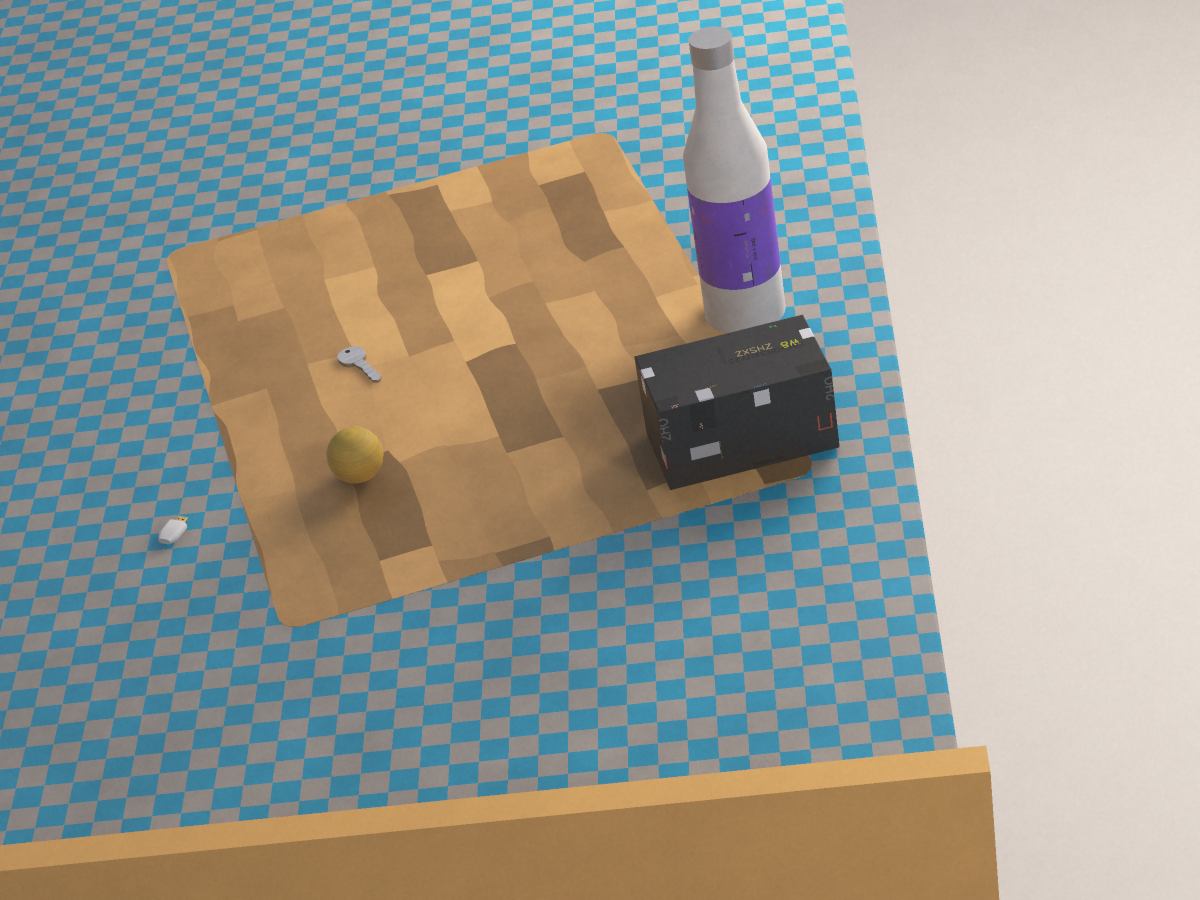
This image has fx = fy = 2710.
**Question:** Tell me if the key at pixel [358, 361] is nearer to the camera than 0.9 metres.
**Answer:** No.

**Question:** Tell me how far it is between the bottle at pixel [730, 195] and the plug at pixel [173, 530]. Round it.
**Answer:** About 0.5 metres.

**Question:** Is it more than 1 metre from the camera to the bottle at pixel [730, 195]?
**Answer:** Yes.

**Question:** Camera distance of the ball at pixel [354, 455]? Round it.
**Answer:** About 1.9 metres.

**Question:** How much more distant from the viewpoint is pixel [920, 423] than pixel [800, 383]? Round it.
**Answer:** About 1.2 metres.

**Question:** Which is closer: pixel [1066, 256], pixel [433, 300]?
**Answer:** Pixel [433, 300].

